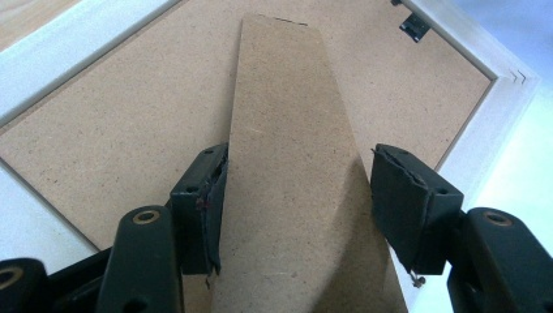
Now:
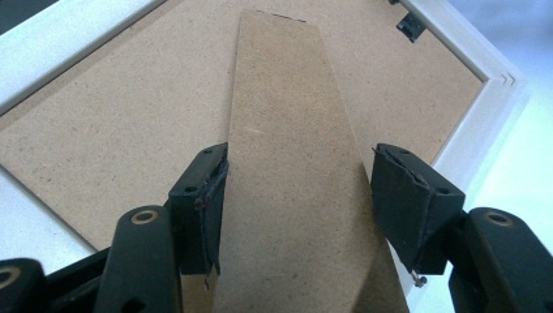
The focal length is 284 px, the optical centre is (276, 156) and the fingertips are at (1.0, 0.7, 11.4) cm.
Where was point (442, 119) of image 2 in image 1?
[449, 118]
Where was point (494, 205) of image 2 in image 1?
[494, 205]
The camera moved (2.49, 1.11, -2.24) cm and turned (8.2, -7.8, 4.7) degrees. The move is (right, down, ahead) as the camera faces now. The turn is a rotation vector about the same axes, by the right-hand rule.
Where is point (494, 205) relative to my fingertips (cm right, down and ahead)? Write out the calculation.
Same point in image 1: (494, 205)
Lens distortion: small
With the camera's turn undone = (494, 205) rotated by (-8.2, 7.8, -4.7) degrees = (578, 235)
Shift in x = 578 - 494 = 84 px
Pixels from centre = 578 - 276 = 302 px
Depth = (focal length * move right - pixels from centre * move ahead) / shift = (284 * 2.49 - 302 * (-2.24)) / 84 = (707.16 - (-676.48)) / 84 = 1383.64 / 84 = 16.5 cm
Right of the camera: about 12.9 cm
Down from the camera: about 2.8 cm
From the fingertips = (right, down, depth) - fingertips = (12.9, 2.8, 16.5) - (1.0, 0.7, 11.4) = (11.9, 2.1, 5.1) cm
Is that point where the fingertips would close? no
